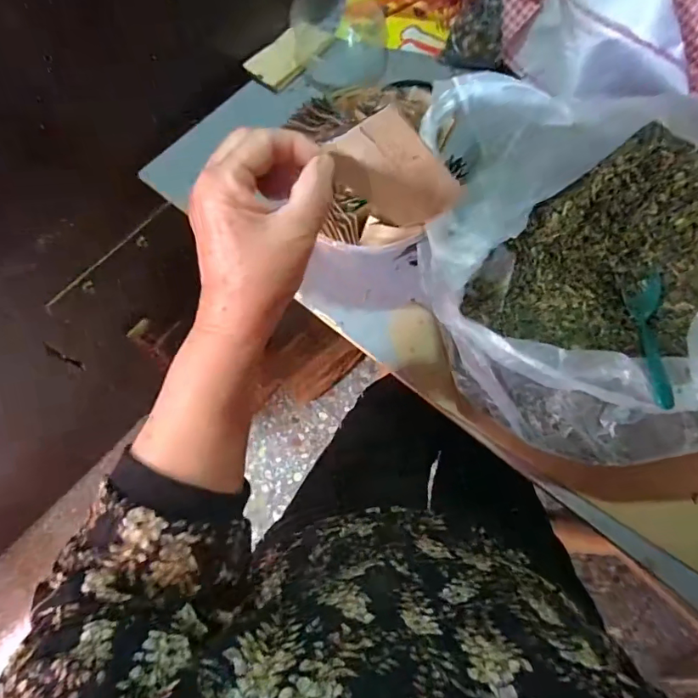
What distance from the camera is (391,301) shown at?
50.1 centimetres

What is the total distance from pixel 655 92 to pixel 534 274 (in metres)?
0.276

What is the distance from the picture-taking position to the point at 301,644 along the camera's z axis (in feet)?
0.692

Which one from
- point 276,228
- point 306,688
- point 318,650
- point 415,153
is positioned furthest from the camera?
point 415,153

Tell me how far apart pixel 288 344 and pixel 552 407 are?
611mm

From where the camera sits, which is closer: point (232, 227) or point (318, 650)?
point (318, 650)

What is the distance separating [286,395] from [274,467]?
14.7 centimetres

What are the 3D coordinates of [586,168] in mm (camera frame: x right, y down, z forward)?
(199, -153, 416)

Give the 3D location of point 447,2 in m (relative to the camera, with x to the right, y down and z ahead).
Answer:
(0.129, -0.456, 0.629)

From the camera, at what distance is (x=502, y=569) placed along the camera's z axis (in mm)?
336

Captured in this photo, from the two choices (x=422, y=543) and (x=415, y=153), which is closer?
(x=415, y=153)

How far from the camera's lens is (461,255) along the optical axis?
392 millimetres

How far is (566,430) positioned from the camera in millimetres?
406

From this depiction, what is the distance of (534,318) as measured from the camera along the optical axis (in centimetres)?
42.2

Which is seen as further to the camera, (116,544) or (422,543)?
(422,543)

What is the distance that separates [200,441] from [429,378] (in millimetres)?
258

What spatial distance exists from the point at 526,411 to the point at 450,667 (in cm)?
24.6

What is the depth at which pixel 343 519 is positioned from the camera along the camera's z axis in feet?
1.384

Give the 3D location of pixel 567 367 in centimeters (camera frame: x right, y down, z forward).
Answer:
(15.9, 1.3, 36.5)

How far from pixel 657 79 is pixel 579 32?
0.101m

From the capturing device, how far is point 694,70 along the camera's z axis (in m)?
0.551

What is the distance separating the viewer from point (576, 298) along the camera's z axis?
41.4cm

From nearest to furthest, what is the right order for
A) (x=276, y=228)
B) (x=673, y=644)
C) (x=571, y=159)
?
1. (x=276, y=228)
2. (x=571, y=159)
3. (x=673, y=644)
